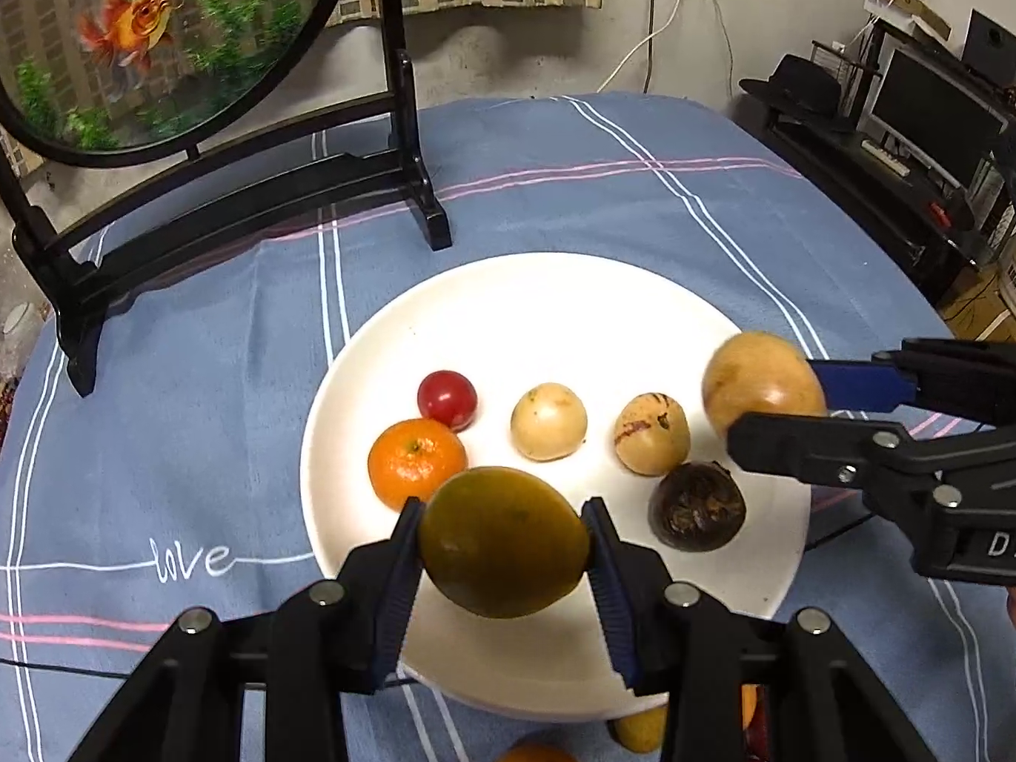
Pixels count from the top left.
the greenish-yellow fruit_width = 0.036 m.
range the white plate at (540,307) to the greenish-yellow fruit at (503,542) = 0.204 m.
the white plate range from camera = 0.278 m.
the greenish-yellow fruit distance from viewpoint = 0.092 m.
